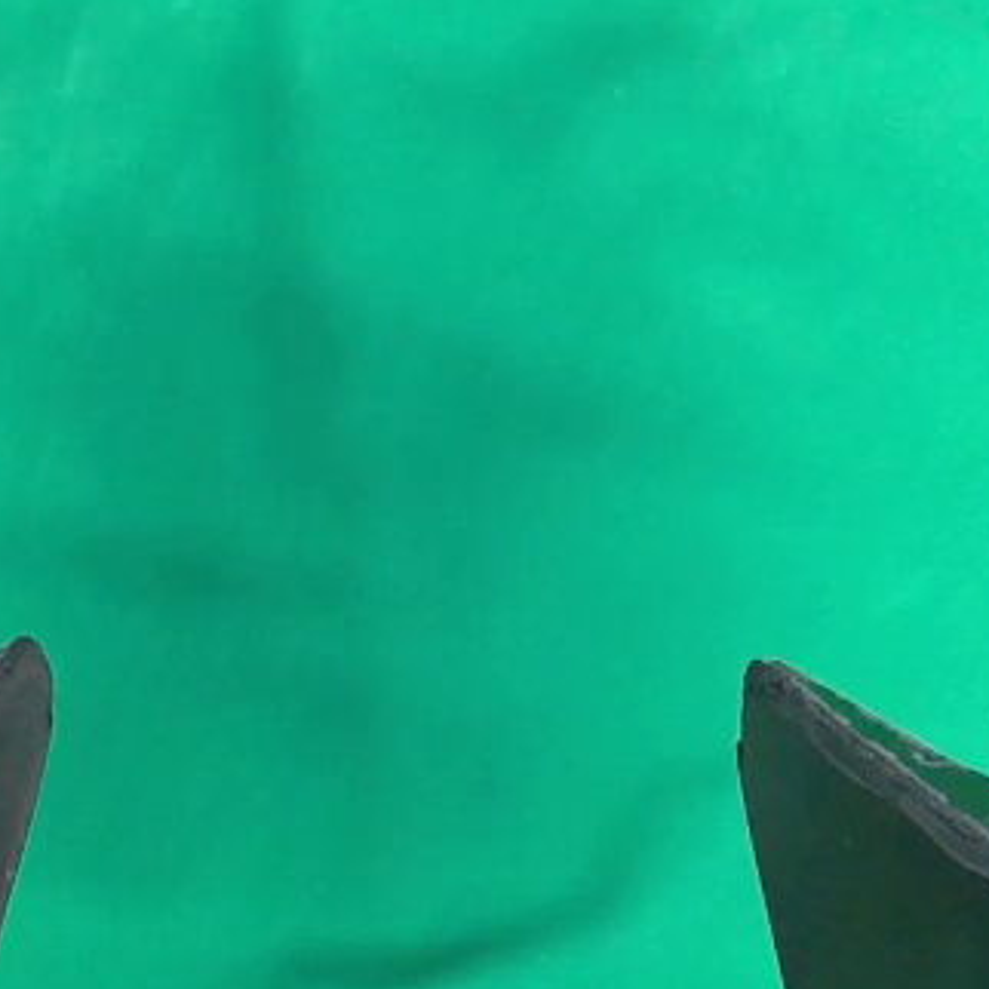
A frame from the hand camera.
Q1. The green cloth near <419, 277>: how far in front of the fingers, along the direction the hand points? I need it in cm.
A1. 11.3 centimeters

